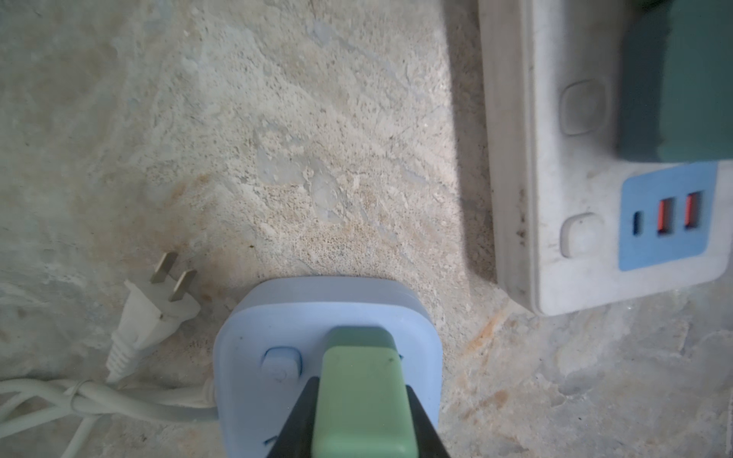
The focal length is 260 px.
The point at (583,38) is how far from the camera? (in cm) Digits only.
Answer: 8.1
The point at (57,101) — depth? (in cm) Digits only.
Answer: 10.7
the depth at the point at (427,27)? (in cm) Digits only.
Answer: 10.4
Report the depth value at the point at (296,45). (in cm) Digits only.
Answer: 10.5
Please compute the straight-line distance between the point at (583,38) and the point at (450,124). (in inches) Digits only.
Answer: 1.8
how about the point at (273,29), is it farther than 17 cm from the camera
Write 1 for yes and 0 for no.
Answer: 0
